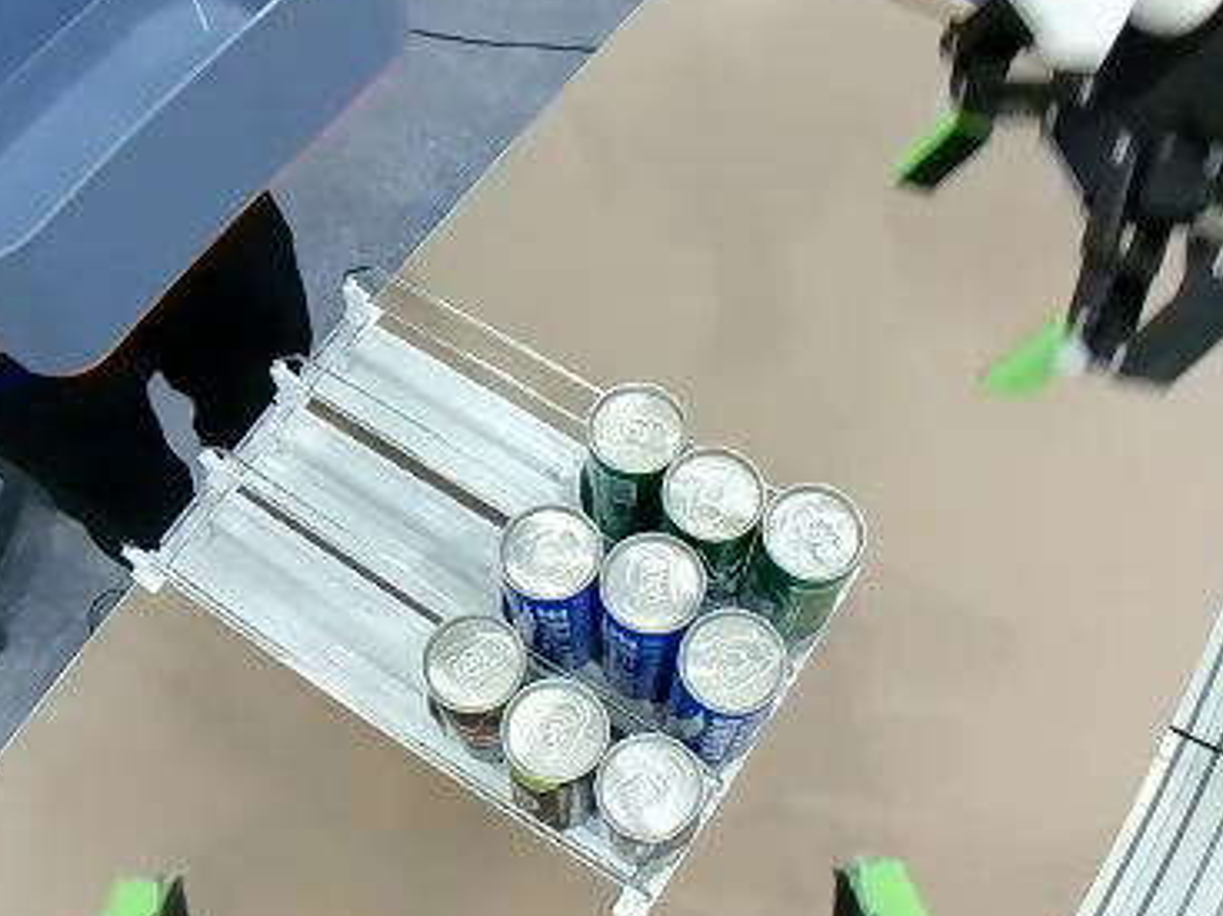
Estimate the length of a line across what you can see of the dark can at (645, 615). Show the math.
Real span ≈ 4.1 cm
Edge pixels: (602, 601), (685, 629)
Span in pixels = √((685 - 602)² + (629 - 601)²) = 88 px
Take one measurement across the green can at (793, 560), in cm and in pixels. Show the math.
Real span ≈ 5.2 cm
Edge pixels: (757, 549), (856, 579)
Span in pixels = √((856 - 757)² + (579 - 549)²) = 103 px
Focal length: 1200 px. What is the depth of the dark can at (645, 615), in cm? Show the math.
Distance = focal length × real span / span in pixels = 1200 × 4.1 / 88 = 55.9 cm
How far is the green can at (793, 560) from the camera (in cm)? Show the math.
Distance = focal length × real span / span in pixels = 1200 × 5.2 / 103 = 60.6 cm
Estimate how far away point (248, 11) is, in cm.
60.1
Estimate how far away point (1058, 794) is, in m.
0.65
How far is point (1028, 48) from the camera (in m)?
0.36
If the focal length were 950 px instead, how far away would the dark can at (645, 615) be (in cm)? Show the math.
Distance = focal length × real span / span in pixels = 950 × 4.1 / 88 = 44.3 cm
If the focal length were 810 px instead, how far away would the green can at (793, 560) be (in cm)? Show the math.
Distance = focal length × real span / span in pixels = 810 × 5.2 / 103 = 40.9 cm
